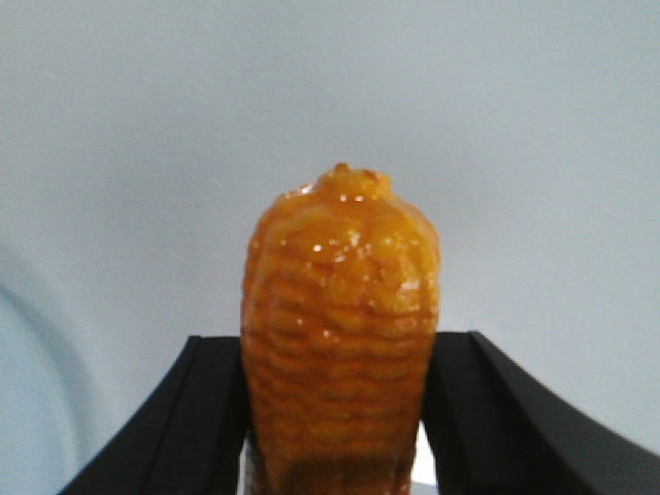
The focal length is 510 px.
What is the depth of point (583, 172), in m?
0.19
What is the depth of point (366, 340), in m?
0.09
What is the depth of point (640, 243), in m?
0.19
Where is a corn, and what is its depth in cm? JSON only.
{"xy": [342, 293], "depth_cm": 9.0}
